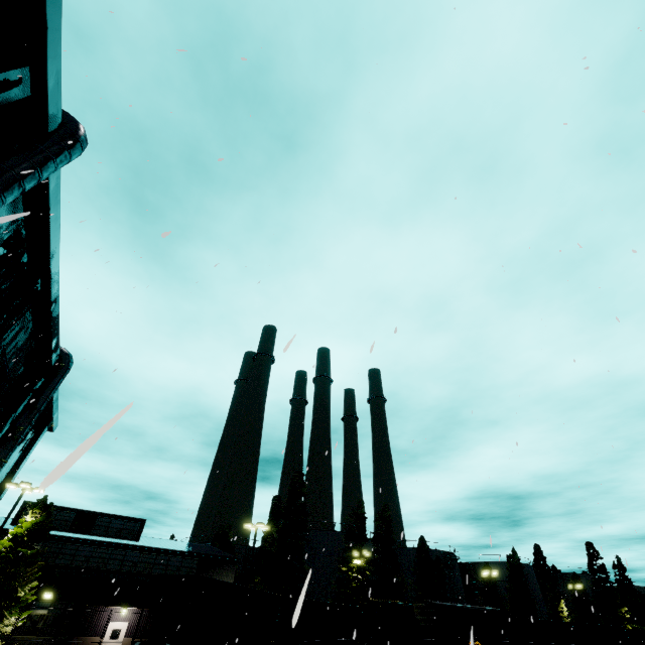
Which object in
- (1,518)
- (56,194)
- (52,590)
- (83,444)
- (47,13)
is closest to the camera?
(83,444)

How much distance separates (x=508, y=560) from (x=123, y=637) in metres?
62.7

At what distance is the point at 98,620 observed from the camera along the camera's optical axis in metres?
27.5

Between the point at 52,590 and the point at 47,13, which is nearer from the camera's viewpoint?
the point at 47,13

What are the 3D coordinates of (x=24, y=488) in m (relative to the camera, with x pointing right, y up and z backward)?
(-23.22, -12.92, -25.14)

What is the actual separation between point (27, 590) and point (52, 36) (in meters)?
33.5

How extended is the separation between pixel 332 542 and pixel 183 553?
77.3 feet

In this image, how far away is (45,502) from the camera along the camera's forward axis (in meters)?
25.7

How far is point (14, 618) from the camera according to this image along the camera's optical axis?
2425 cm

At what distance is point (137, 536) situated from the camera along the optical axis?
32781 millimetres

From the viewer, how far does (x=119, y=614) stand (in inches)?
1118

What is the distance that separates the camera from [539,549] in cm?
7406

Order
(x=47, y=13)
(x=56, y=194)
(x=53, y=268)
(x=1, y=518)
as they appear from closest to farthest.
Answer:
(x=47, y=13)
(x=56, y=194)
(x=53, y=268)
(x=1, y=518)

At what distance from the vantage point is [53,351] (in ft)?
69.6

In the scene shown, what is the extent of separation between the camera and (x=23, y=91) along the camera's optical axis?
1036cm

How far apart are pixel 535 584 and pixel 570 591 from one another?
23.2 ft

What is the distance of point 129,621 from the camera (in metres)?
28.5

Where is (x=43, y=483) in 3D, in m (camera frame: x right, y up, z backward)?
(-0.57, -0.33, -0.66)

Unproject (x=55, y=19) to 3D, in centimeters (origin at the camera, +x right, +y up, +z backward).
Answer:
(-799, 908, -967)

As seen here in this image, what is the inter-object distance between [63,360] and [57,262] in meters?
9.51

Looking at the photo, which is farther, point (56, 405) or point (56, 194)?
point (56, 405)

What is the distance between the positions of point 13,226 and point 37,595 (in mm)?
29617
